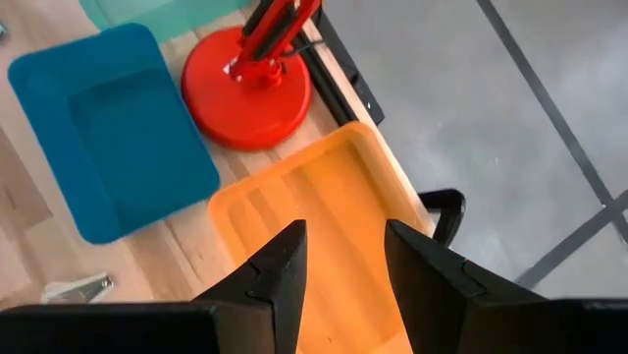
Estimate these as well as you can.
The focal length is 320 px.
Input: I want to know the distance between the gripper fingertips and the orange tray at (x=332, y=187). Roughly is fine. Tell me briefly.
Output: Close to 28 centimeters.
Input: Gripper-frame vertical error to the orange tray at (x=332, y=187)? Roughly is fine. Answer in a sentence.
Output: It's 9 centimeters down in the gripper's frame.
